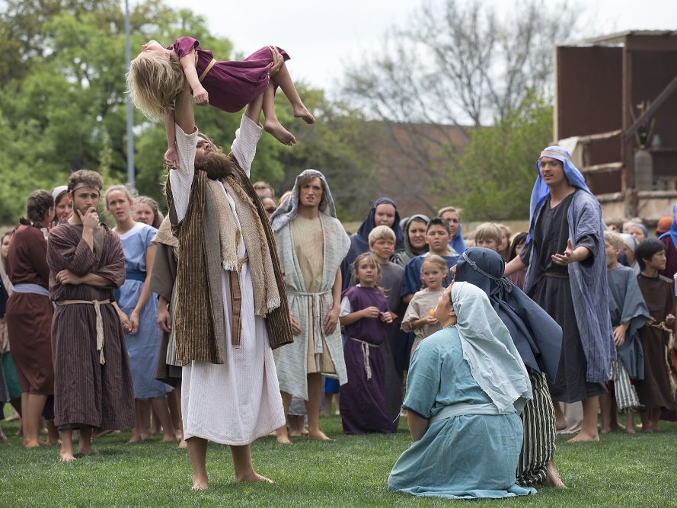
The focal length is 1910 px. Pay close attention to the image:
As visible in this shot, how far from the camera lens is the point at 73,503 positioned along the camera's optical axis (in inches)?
419

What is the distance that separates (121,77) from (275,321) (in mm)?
68600

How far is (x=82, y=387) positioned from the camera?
14742 millimetres

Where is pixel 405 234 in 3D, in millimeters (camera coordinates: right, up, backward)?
(709, 201, -20214)

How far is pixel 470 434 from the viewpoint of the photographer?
1053cm

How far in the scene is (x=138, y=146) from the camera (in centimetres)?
7068

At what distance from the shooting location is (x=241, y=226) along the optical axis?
11.3 m

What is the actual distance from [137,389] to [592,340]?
428cm

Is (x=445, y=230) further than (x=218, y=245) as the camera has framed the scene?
Yes

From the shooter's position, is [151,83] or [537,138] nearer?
[151,83]

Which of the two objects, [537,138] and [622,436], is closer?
[622,436]

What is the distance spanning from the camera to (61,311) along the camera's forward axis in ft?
49.3

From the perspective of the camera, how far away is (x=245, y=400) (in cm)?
1097

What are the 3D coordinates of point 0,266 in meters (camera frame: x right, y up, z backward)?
(-3.75, -0.14, -21.21)

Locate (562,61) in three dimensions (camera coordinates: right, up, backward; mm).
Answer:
(4681, 4028, -39972)

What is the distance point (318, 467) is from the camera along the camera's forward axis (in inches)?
516

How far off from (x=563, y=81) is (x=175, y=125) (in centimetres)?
3032

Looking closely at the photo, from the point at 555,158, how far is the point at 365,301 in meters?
3.32

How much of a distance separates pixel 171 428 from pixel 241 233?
6280 millimetres

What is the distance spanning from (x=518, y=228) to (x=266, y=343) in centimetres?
3583

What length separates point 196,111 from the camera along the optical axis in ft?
231

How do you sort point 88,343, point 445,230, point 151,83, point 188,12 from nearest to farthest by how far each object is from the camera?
point 151,83, point 88,343, point 445,230, point 188,12

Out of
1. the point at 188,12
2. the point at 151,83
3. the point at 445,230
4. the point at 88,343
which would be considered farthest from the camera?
the point at 188,12
